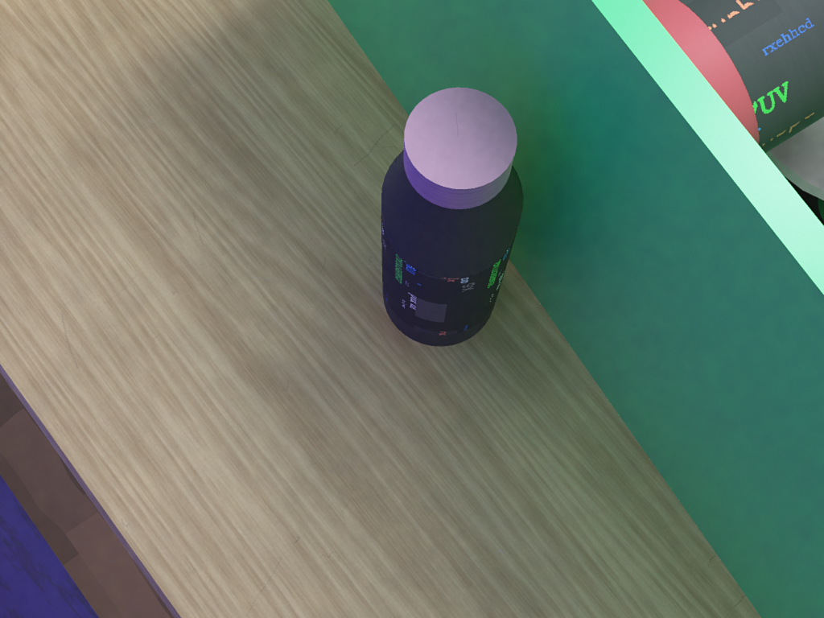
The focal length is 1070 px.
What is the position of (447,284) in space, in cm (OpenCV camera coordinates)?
(1.1, -0.8, 33.0)

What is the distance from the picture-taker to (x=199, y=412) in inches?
15.20

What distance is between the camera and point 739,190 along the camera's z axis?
0.760 feet

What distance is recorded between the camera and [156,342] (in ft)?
1.292

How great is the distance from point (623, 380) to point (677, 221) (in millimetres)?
109

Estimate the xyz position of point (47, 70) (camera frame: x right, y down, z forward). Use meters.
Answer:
(-0.146, -0.096, 0.428)

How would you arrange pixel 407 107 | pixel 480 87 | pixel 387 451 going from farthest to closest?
1. pixel 407 107
2. pixel 387 451
3. pixel 480 87

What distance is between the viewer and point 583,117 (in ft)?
0.926

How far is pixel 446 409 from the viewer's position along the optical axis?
15.28 inches

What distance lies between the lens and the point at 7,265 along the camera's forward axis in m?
0.402

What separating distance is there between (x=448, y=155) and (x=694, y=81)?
2.71 inches

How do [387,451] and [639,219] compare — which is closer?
[639,219]

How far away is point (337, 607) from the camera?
36.6 cm

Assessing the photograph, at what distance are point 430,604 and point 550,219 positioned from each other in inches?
5.43

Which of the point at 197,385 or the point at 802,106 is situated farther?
the point at 197,385

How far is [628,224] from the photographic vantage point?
0.961 feet

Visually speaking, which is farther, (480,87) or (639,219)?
(480,87)

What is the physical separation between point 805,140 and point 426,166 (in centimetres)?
17.6

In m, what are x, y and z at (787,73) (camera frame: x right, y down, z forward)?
(0.102, -0.064, 0.290)

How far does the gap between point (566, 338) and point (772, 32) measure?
0.144 metres

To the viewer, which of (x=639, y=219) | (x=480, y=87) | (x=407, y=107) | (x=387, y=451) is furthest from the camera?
(x=407, y=107)

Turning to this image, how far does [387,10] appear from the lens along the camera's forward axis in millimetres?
379

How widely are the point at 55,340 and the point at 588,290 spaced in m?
0.195
